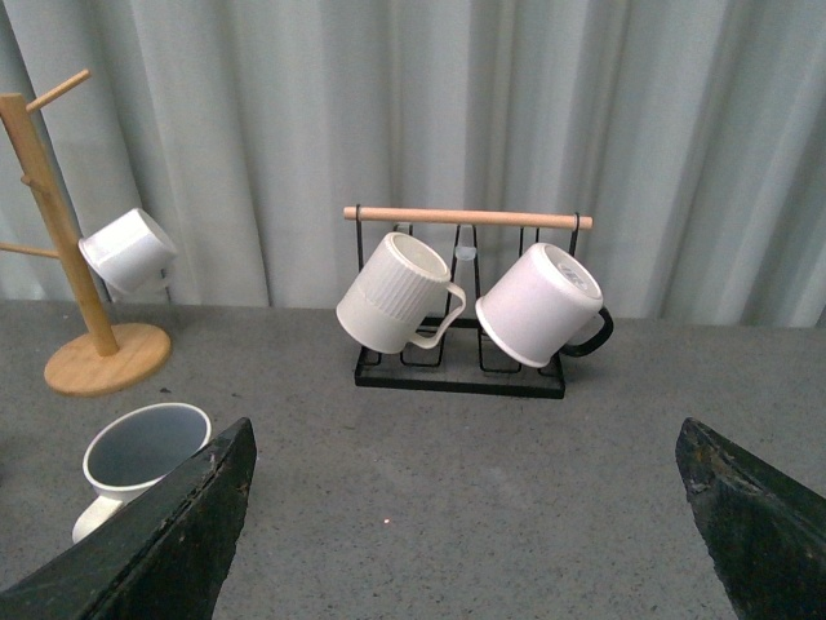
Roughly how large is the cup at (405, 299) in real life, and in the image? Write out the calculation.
Physical span ≈ 11.6 cm
Edge pixels: (372, 348), (437, 253)
Span in pixels = √((437 − 372)² + (348 − 253)²) = 115 px
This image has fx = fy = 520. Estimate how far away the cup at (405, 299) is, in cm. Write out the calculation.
Depth = focal length × physical span ÷ span in pixels = 520 × 11.6 ÷ 115 = 52.5 cm
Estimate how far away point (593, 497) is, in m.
0.430
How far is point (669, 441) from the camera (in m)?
0.487
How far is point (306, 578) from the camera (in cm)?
37.0
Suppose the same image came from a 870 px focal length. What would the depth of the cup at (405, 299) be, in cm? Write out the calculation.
Depth = focal length × physical span ÷ span in pixels = 870 × 11.6 ÷ 115 = 87.8 cm
